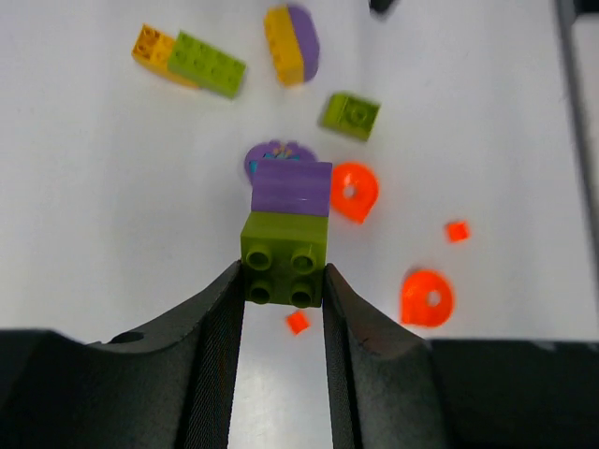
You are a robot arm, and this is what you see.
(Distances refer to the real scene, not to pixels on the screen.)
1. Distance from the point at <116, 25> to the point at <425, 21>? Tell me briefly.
Estimated: 31.1 cm.
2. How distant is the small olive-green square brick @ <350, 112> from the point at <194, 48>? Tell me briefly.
They're about 15.0 cm apart.
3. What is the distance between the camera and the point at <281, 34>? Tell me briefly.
The camera is 32.9 cm from the point at <281, 34>.
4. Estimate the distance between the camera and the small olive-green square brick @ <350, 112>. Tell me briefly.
Roughly 33.1 cm.
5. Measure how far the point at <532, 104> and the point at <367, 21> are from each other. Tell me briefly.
Just about 18.3 cm.
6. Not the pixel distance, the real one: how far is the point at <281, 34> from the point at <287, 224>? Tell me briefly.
About 25.8 cm apart.
